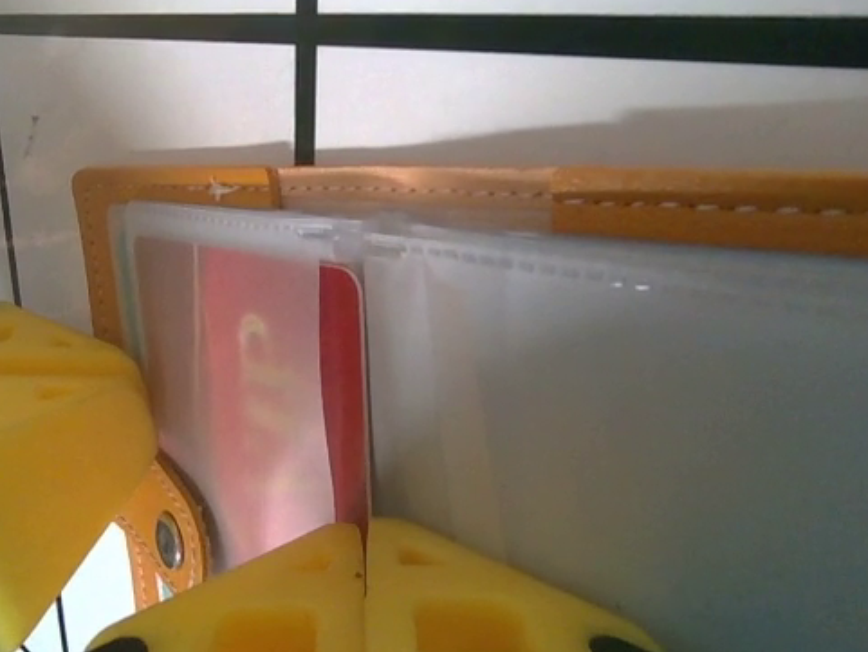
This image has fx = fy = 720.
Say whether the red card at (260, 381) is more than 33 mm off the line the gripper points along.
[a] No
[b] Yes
a

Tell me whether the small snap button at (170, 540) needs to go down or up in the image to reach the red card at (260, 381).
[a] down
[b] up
b

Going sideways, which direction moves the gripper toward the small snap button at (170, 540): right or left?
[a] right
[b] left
b

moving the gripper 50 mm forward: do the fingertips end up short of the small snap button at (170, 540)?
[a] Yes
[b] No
b

